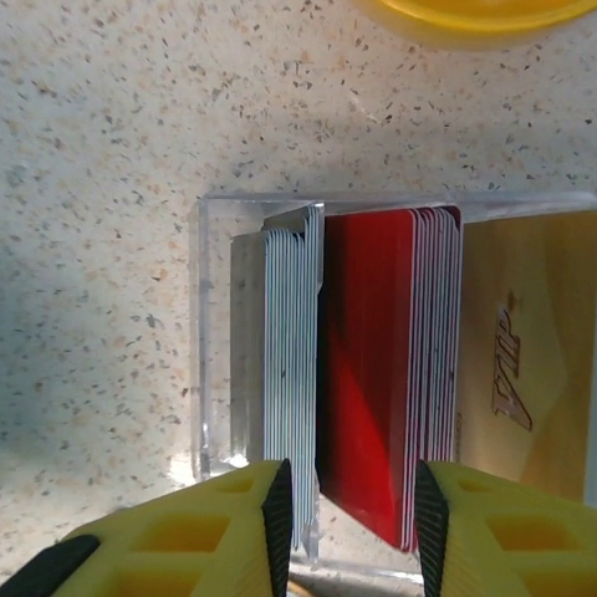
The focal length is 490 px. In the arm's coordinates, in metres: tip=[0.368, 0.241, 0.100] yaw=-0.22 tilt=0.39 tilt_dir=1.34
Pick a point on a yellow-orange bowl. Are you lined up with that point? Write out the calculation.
Yellow-orange bowl: pixel (448, 24)
Going straight down, the gripper lands at: (352, 422)
Gap right in the image ~ 0.024 m
Gap up in the image ~ 0.099 m
Image right, in the arm's axes = (cos(yaw), sin(yaw)) = (cos(-0.22), sin(-0.22)) = (0.976, -0.218)
Image up, in the arm's axes = (-sin(yaw), cos(yaw)) = (0.218, 0.976)
Move = gap right * image right + gap up * image up = 0.024 * (0.976, -0.218) + 0.099 * (0.218, 0.976) = (0.045, 0.091) m
Target = tip + move = (0.368, 0.241) + (0.045, 0.091) = (0.413, 0.332) m
Length of the move = sqrt(0.045**2 + 0.091**2) = 0.102 m
Lined up (within 0.02 m)? 0.102 >= 0.02, so no
